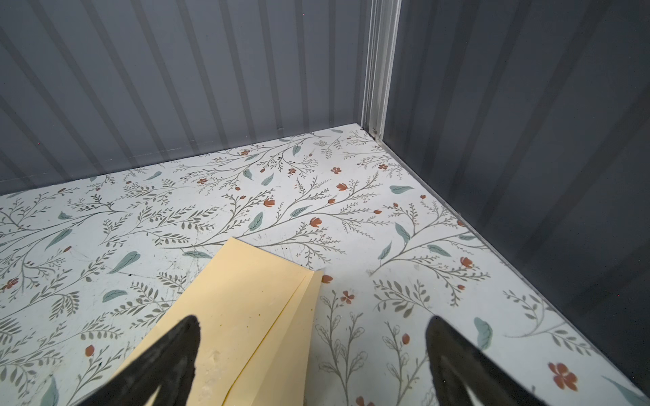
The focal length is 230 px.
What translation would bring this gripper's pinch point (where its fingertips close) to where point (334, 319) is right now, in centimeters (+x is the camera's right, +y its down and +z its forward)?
(2.0, 5.1, 10.7)

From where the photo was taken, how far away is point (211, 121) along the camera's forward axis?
1.401ft

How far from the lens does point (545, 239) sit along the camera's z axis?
231 millimetres

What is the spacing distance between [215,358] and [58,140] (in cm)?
44.8

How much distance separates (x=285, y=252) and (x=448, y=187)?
0.262 metres

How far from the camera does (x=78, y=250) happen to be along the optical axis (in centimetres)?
27.4

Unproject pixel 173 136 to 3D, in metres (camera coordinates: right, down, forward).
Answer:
(-0.260, -0.107, 0.424)

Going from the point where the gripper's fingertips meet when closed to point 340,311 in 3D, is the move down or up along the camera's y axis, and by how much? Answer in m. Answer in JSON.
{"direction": "down", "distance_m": 0.046}

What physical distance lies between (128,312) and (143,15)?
0.361m

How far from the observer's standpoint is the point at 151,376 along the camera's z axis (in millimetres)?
67

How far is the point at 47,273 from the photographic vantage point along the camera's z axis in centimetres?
25.3

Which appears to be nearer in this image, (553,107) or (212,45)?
(553,107)

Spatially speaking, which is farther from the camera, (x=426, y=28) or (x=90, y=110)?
(x=90, y=110)

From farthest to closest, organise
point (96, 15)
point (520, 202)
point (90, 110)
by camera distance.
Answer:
point (90, 110) > point (96, 15) > point (520, 202)

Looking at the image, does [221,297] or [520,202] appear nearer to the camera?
[221,297]

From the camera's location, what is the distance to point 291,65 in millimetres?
407

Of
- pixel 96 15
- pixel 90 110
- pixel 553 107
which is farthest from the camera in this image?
pixel 90 110

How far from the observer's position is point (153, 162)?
436 millimetres

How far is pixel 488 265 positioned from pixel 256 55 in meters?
0.425

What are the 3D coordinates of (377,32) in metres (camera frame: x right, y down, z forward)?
(0.114, -0.272, 0.400)

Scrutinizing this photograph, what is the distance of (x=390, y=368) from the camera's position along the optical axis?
173 millimetres

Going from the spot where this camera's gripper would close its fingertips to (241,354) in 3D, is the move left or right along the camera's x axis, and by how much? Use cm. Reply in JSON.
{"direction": "left", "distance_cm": 5.7}

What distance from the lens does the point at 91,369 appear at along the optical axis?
0.604 ft

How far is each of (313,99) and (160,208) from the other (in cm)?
32.1

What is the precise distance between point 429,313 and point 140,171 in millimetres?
465

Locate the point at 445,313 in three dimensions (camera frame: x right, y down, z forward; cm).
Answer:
(11.5, 9.5, 19.9)

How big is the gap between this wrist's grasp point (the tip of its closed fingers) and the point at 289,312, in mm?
125
